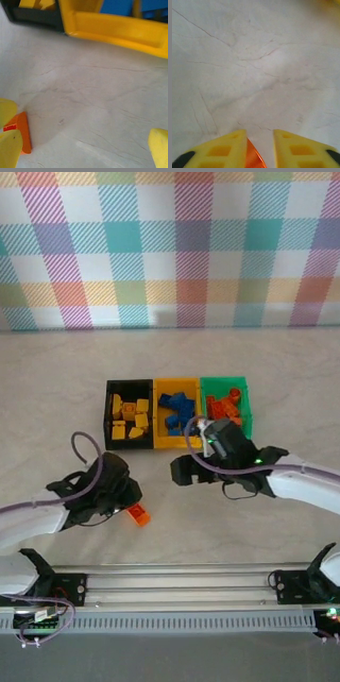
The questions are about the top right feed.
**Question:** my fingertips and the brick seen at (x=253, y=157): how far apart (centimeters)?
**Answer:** About 2.1 cm.

